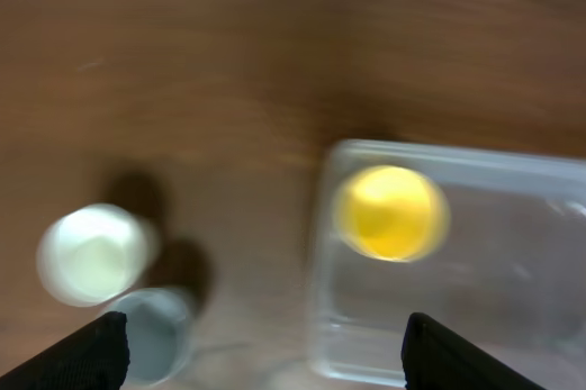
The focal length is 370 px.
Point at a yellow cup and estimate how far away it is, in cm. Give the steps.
Pixel: (389, 211)
Endpoints: (383, 260), (398, 167)
Span in pixels = √((398 - 383)² + (260 - 167)²) = 94 px
True span ≈ 7.5 cm
Distance from the camera = focal length × true span / span in pixels = 370 × 7.5 / 94 = 29.5 cm
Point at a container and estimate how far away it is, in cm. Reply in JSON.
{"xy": [550, 293], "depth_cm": 37.3}
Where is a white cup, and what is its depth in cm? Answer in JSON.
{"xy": [97, 253], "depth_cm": 33.7}
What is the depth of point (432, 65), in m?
0.39
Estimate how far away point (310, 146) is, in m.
0.38
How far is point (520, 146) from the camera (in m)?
0.38
